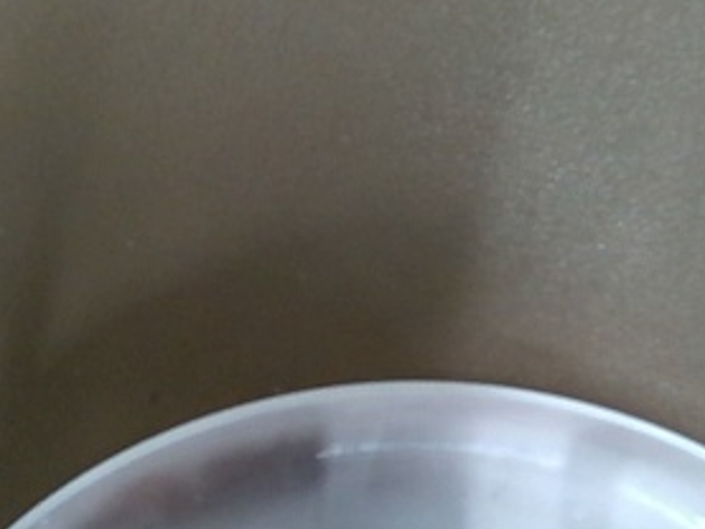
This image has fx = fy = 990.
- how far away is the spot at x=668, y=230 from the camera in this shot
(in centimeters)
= 15.7
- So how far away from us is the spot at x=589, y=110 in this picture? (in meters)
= 0.156
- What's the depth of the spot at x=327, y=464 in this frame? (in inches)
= 6.1
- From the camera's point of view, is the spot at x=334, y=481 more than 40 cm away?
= No.
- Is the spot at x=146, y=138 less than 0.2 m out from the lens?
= Yes.
